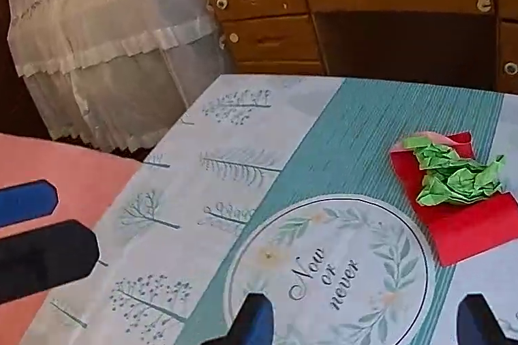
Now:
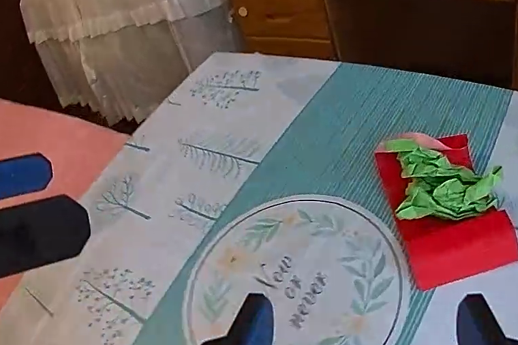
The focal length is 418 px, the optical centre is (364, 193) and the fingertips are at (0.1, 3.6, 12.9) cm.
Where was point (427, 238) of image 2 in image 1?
[445, 221]
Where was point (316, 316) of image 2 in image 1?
[353, 297]
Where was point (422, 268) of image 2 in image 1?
[444, 246]
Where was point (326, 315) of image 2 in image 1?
[362, 295]
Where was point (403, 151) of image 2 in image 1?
[418, 146]
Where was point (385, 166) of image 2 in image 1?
[400, 163]
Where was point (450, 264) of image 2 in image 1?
[467, 241]
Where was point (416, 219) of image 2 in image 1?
[434, 205]
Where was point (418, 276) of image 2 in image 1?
[440, 254]
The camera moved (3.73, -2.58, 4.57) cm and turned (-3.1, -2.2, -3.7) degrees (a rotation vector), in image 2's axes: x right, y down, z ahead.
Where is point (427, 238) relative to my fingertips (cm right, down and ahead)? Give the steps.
Match in image 1: (445, 221)
Lens distortion: small
Without the rotation = (445, 221) rotated by (3.1, 2.2, 3.7) degrees = (460, 204)
Parallax in y = 204 − 238 = -34 px
Pixels from centre = 204 − 193 = 11 px
Depth = (focal length × move down − pixels from centre × move ahead) ÷ parallax = (418 × (-2.58) − 11 × 4.57) ÷ (-34) = (-1078.44 − 50.27) ÷ (-34) = -1128.71 ÷ (-34) = 33.2 cm
Right of the camera = (x − centre x) × depth ÷ focal length = (427 − 364) × 33.2 ÷ 418 = 5.0 cm
Down from the camera = (y − centre y) × depth ÷ focal length = (238 − 193) × 33.2 ÷ 418 = 3.6 cm
Offset = (right, down, depth) − fingertips = (5.0, 3.6, 33.2) − (0.1, 3.6, 12.9) = (4.9, 0.0, 20.3) cm
Between the fingers? no
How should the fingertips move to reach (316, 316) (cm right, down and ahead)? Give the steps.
Match in image 1: (353, 297)
Lens distortion: small
Without the rotation = (353, 297) rotated by (3.1, 2.2, 3.7) degrees = (363, 273)
Parallax in x = 363 − 316 = 47 px
Pixels from centre = 363 − 364 = -1 px
Depth = (focal length × move right − pixels from centre × move ahead) ÷ parallax = (418 × 3.73 − (-1) × 4.57) ÷ 47 = (1559.14 − (-4.57)) ÷ 47 = 1563.71 ÷ 47 = 33.3 cm
Right of the camera ≈ -3.9 cm
Down from the camera ≈ 10.1 cm
Offset = (right, down, depth) − fingertips = (-3.9, 10.1, 33.3) − (0.1, 3.6, 12.9) = (-4.0, 6.5, 20.4) cm
Between the fingers? no
